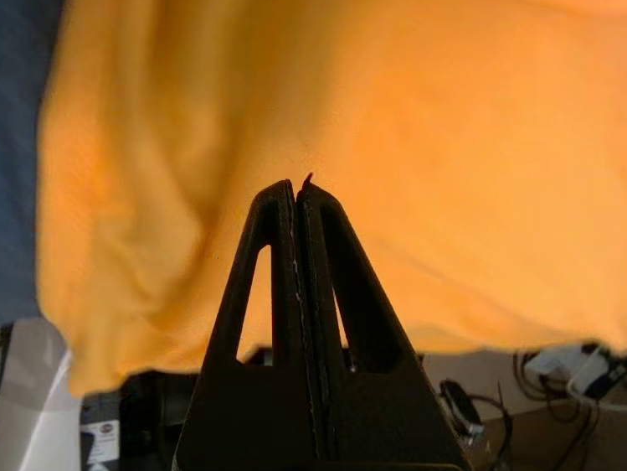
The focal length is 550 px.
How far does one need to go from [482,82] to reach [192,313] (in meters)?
0.111

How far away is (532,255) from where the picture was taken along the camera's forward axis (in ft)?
0.695

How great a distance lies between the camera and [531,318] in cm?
23.7

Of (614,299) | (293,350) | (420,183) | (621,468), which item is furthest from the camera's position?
(621,468)

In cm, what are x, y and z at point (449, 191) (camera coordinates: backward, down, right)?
(-17.7, -1.4, 4.2)

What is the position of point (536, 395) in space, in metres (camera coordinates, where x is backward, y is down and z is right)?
(-1.333, 0.368, 0.506)

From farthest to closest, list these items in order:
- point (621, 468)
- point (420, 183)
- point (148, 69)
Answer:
point (621, 468) → point (420, 183) → point (148, 69)

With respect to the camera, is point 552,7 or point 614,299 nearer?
point 552,7

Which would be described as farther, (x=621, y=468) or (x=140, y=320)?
(x=621, y=468)

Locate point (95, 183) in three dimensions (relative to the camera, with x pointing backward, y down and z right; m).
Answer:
(-0.133, -0.013, -0.056)

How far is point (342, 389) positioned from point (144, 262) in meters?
0.092

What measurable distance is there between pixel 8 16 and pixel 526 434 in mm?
1476

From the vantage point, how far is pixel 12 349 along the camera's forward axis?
0.521 metres

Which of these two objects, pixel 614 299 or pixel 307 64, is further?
pixel 614 299

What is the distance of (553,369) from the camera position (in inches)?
50.02

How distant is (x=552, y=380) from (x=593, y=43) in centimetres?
128.7

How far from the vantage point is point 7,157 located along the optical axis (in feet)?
0.403

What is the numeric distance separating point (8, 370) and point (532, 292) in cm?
50.9

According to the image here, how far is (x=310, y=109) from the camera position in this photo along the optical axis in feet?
0.446

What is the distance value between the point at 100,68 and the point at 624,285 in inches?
9.55

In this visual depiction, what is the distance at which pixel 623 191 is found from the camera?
219mm

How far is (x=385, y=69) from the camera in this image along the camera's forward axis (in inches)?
5.65

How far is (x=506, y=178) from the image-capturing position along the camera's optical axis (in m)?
0.185
